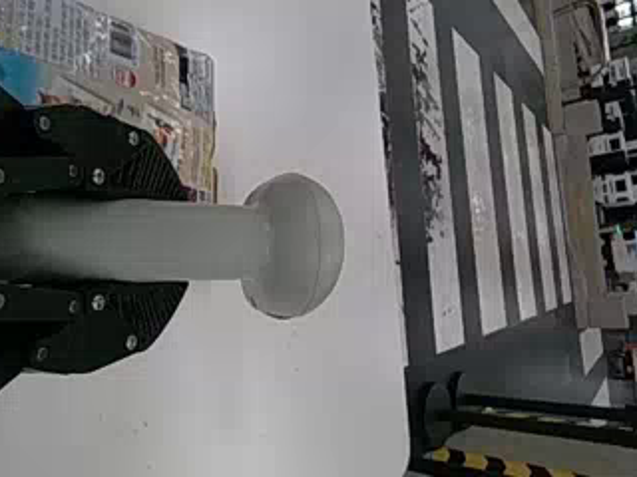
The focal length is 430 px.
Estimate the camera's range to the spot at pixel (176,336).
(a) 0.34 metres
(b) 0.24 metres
(a)

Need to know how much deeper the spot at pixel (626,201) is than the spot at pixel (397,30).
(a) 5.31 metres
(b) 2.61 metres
(a)

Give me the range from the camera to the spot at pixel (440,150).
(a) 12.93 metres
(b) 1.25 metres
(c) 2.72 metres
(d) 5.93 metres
(c)

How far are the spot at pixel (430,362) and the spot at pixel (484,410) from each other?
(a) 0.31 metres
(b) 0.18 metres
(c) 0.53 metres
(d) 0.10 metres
(c)

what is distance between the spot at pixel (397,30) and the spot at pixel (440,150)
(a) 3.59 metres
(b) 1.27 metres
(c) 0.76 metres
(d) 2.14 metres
(c)

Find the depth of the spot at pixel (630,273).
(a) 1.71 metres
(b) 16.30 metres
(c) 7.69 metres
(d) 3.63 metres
(c)

